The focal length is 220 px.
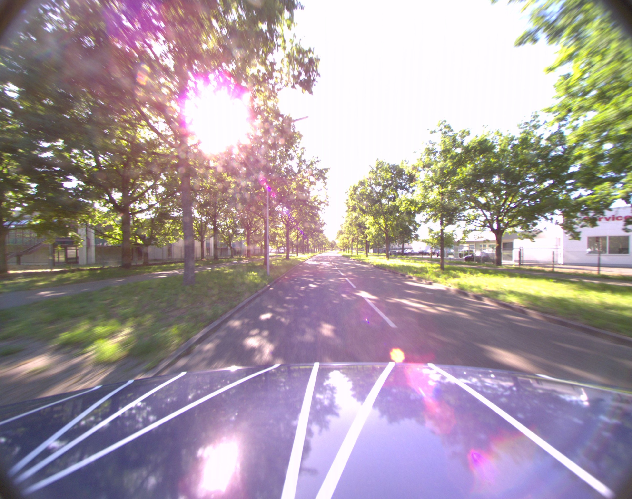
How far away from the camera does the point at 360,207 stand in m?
22.5

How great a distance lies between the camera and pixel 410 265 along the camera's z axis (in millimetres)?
19128

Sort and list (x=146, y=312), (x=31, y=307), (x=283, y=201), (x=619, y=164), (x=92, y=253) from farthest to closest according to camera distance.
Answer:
(x=92, y=253) > (x=283, y=201) > (x=619, y=164) > (x=31, y=307) > (x=146, y=312)

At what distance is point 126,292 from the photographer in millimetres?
7194

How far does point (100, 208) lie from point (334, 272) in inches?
925

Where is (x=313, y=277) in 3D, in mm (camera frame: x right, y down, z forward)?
(-245, 1511, 13289)

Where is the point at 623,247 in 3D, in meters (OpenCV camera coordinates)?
(36.38, -0.55, 26.34)

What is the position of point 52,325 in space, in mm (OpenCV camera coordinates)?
(-5496, 1517, 4603)

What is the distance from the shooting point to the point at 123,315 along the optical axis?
17.4 feet

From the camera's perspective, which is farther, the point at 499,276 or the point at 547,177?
the point at 547,177

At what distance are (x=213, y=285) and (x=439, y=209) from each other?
1268cm

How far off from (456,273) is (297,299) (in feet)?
34.7

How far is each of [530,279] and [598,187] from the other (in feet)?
18.7

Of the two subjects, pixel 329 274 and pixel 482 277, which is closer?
pixel 482 277

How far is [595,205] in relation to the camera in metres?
10.4

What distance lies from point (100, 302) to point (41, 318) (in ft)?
3.79

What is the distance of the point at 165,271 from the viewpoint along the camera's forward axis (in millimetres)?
15076

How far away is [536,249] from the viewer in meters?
31.3

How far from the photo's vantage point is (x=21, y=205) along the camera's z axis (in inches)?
433

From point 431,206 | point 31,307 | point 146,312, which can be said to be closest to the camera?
point 146,312

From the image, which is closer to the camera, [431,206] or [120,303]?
[120,303]

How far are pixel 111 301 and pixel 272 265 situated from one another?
45.4ft

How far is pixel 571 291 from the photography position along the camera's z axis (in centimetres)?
769
